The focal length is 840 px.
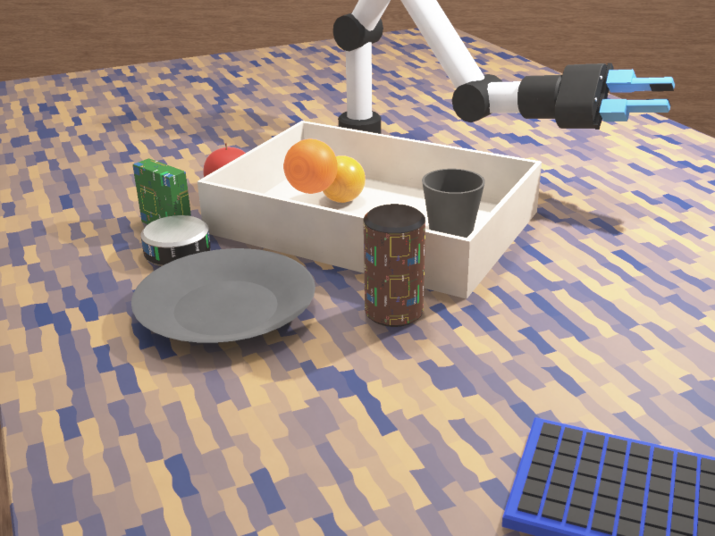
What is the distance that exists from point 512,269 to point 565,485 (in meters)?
0.388

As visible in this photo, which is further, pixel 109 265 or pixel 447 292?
pixel 109 265

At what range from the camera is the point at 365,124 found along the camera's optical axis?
1.400 m

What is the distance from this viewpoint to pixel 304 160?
110.1 cm

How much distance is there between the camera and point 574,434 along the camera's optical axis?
73.7 centimetres

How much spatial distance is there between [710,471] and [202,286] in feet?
1.918

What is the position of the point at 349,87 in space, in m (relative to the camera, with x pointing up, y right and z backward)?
(0.298, -0.013, -1.390)

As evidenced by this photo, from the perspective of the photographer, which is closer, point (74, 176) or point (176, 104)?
point (74, 176)

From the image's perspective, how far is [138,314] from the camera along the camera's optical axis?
910 mm

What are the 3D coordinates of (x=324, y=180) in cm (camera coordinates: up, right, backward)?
(11.7, -4.3, -111.3)

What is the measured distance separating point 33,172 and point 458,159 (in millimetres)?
670

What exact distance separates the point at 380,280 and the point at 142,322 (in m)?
0.257

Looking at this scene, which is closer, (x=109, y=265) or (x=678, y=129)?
(x=109, y=265)

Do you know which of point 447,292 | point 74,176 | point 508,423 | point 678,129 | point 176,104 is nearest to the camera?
point 508,423

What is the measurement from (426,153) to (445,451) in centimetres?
56.5

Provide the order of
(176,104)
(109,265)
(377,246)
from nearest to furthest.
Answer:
(377,246) → (109,265) → (176,104)

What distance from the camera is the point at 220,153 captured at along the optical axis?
47.37 inches

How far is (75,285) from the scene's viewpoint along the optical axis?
1.014m

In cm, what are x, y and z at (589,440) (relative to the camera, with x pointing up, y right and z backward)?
(-15.0, 20.2, -73.0)

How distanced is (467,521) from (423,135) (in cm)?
88.0

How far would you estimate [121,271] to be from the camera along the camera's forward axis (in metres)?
1.043

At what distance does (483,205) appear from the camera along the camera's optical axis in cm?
118.2

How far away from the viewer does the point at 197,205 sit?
3.966 ft
